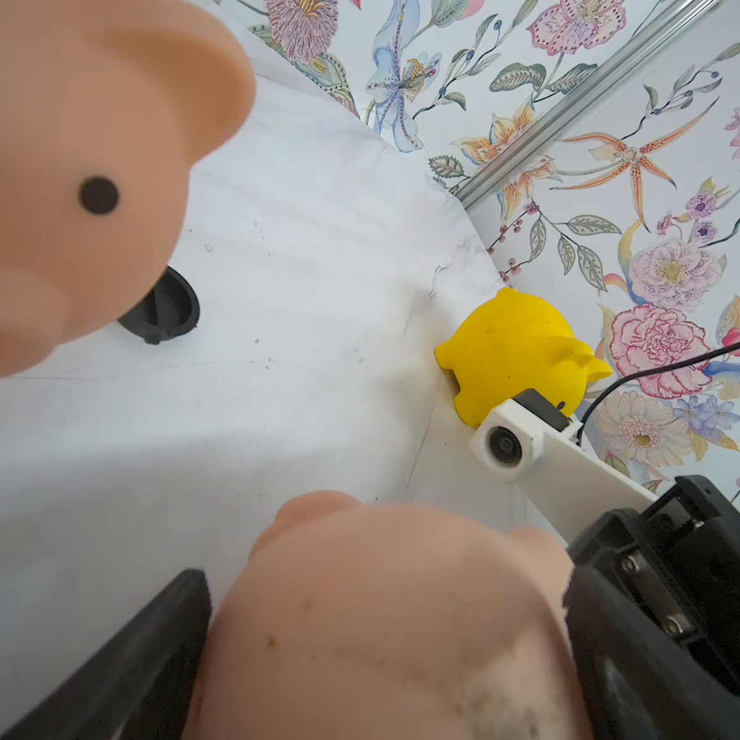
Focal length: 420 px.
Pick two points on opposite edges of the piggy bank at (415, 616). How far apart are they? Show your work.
True size ~ 7.3 cm
Endpoints: (216, 616), (562, 616)
Apparent size = 562 - 216 = 346 px
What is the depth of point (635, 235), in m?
0.697
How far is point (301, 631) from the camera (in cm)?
7.2
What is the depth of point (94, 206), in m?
0.079
